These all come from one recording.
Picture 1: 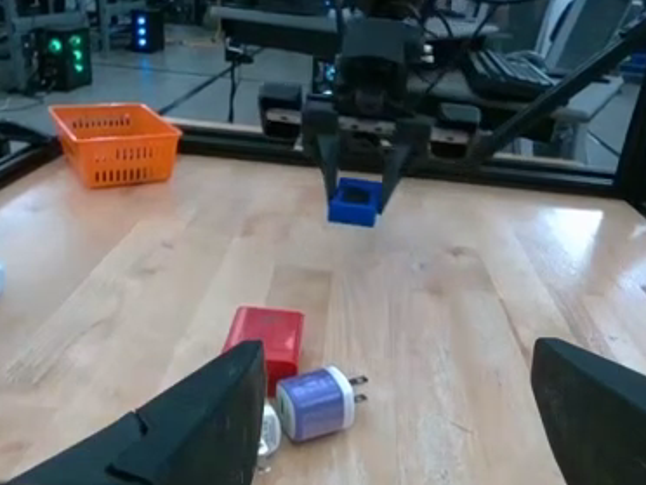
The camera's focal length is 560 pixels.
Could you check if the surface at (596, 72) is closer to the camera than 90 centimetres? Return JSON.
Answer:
{"result": true}
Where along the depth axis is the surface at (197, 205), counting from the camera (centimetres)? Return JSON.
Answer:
{"result_cm": 58.9}
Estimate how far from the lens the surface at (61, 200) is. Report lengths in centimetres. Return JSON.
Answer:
{"result_cm": 57.1}
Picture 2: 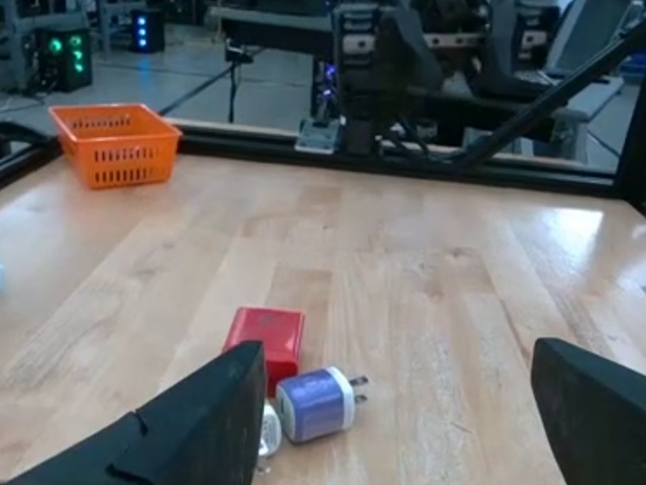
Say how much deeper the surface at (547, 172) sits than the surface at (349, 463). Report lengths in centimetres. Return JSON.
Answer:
{"result_cm": 47.5}
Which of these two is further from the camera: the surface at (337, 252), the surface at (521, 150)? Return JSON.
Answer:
{"result": "surface at (521, 150)"}
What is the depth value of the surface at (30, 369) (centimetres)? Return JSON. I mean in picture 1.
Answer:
{"result_cm": 33.8}
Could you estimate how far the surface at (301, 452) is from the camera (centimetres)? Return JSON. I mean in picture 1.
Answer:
{"result_cm": 29.4}
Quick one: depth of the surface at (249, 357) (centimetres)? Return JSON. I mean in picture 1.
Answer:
{"result_cm": 9.6}
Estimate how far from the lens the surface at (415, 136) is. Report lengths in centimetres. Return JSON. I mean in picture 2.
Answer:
{"result_cm": 77.3}
